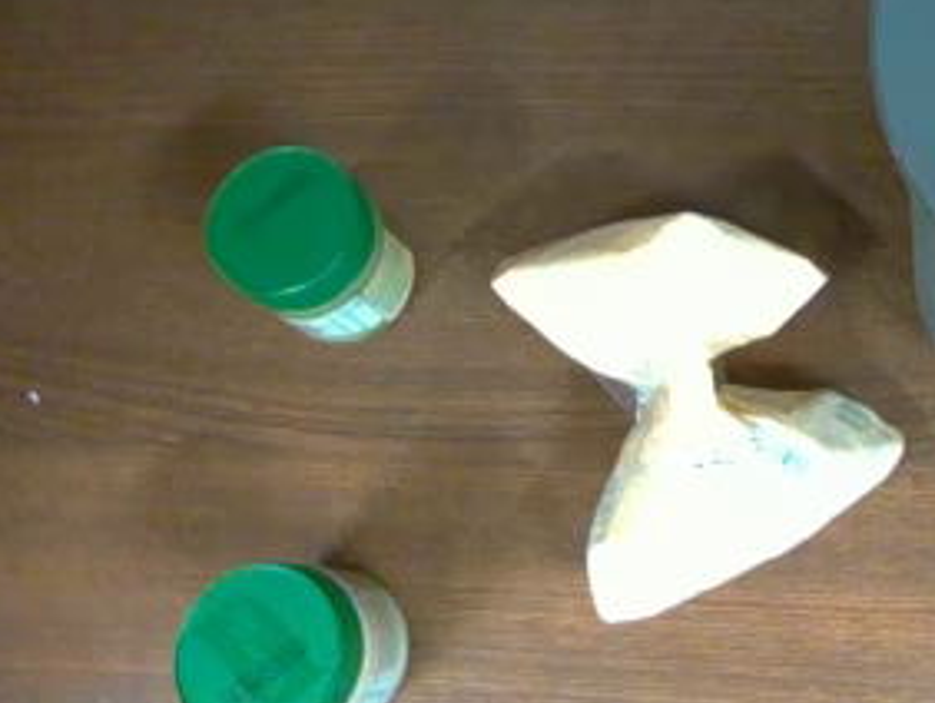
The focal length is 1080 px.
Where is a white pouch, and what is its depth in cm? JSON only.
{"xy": [648, 293], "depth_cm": 44.1}
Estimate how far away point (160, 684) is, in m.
0.480
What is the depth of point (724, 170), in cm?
51.7
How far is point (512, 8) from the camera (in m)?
0.558
